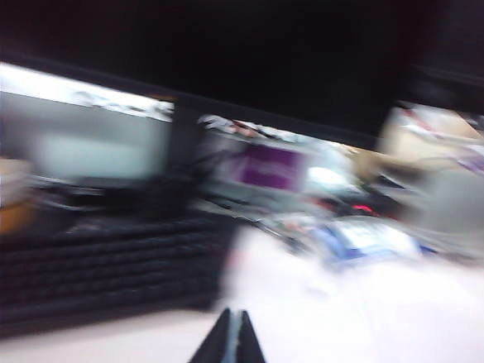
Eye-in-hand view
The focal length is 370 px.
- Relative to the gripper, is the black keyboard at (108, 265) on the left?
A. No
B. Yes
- B
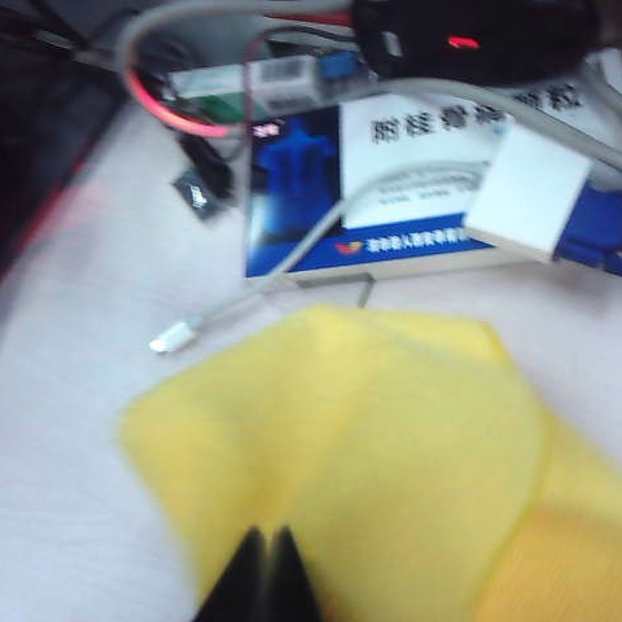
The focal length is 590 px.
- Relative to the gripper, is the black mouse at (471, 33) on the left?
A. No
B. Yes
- A
